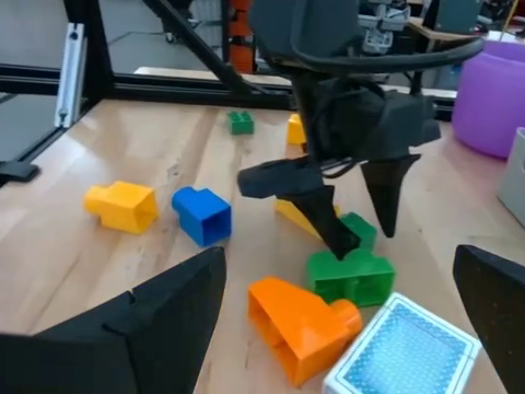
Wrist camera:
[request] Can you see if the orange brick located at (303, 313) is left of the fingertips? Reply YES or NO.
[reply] YES
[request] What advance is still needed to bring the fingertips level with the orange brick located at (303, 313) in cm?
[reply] 8.9 cm
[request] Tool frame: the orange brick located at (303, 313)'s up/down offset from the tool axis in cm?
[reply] 9.2 cm down
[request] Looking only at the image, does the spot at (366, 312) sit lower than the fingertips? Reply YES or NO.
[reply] YES
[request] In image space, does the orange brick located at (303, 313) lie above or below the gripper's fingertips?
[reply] below
